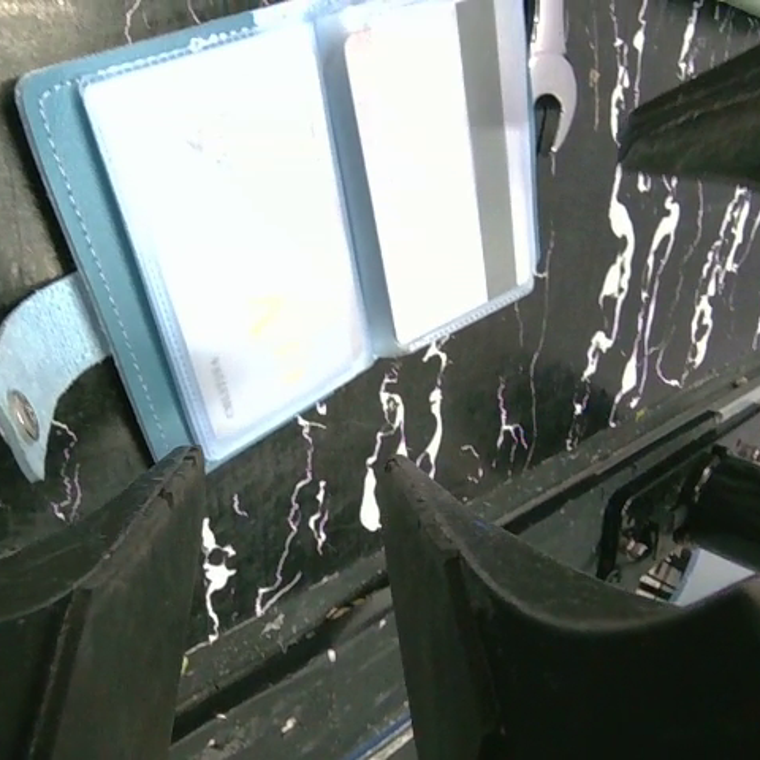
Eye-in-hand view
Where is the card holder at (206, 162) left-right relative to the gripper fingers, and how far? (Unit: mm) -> left: 19
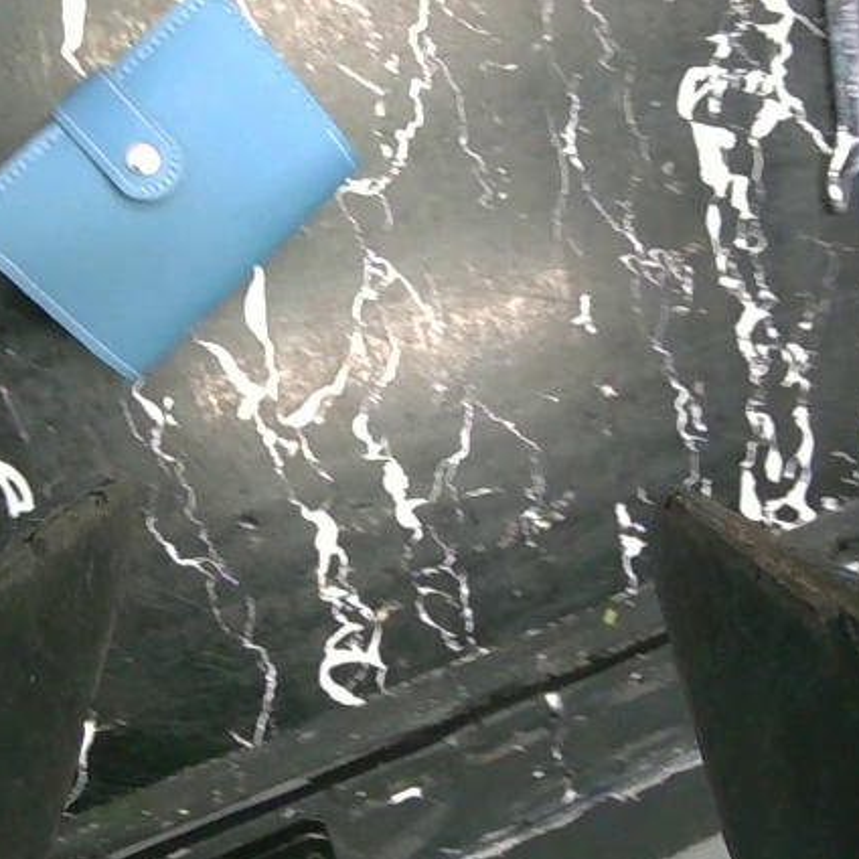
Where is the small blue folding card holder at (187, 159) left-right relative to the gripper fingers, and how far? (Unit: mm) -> left: 62
